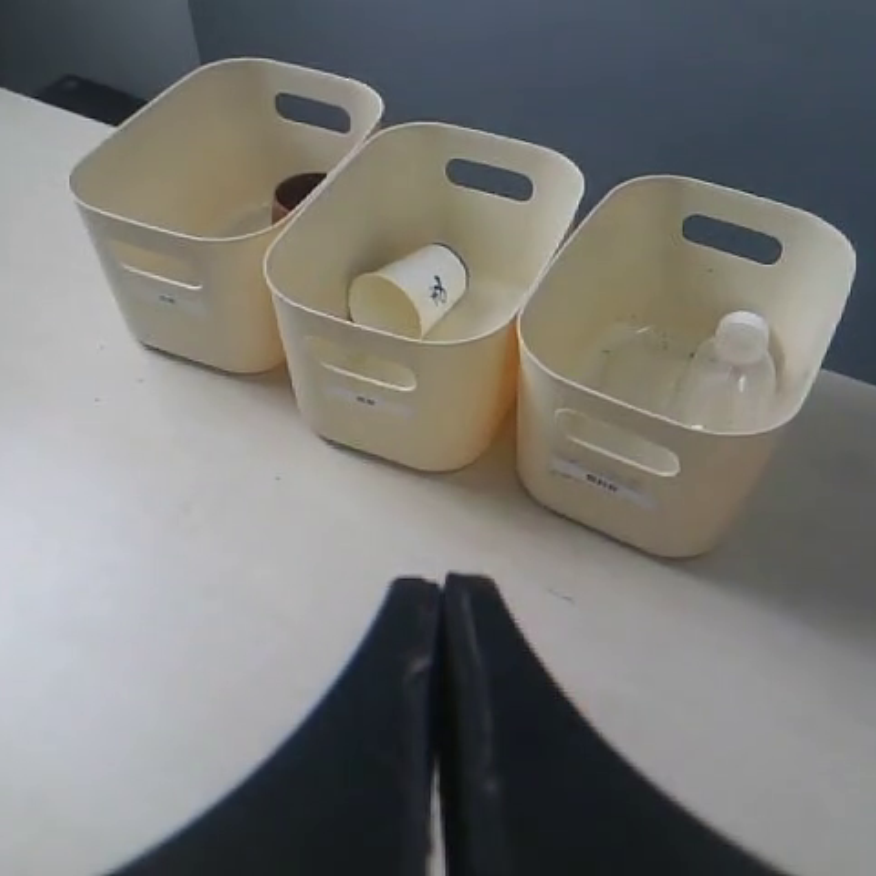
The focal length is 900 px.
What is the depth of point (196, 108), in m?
0.778
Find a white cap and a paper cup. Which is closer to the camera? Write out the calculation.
White cap: pixel (745, 336), depth ≈ 61.9 cm
Paper cup: pixel (404, 300), depth ≈ 69.8 cm
Depths: 61.9 < 69.8
Closer to the camera: white cap
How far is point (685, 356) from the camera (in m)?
0.741
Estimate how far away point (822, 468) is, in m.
0.664
